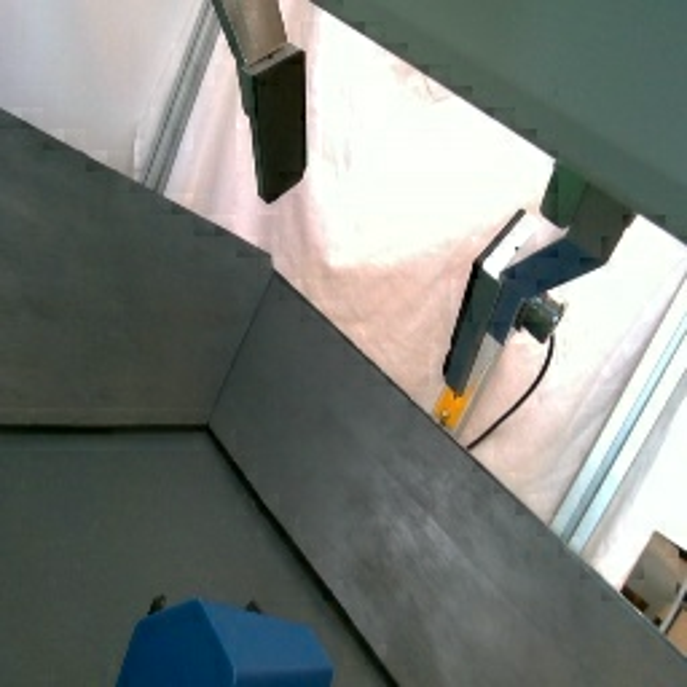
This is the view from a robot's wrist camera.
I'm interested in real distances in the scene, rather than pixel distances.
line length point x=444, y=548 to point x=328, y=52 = 26 inches
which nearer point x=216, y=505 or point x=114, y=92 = Point x=216, y=505
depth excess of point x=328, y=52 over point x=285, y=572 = 13 inches
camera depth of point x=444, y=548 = 17 inches
